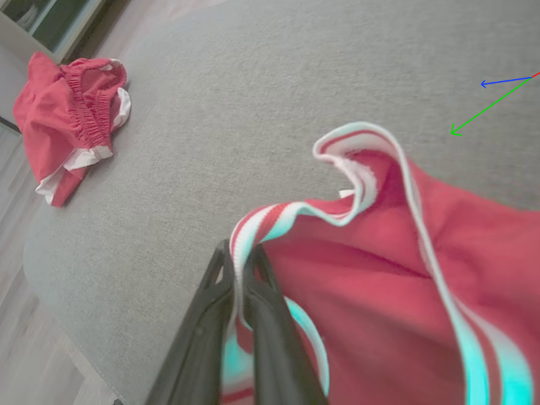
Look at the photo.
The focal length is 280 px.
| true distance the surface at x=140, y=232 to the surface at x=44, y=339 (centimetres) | 93.0 |
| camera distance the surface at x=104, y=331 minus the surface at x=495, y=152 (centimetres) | 9.1 |
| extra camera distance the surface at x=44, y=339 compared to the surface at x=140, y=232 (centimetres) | 54.3 |
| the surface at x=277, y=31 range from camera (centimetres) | 28.3 |
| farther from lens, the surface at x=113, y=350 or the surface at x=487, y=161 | surface at x=113, y=350 |
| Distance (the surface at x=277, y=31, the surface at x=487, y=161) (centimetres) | 22.2 |
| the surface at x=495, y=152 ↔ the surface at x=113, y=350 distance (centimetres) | 31.0 |
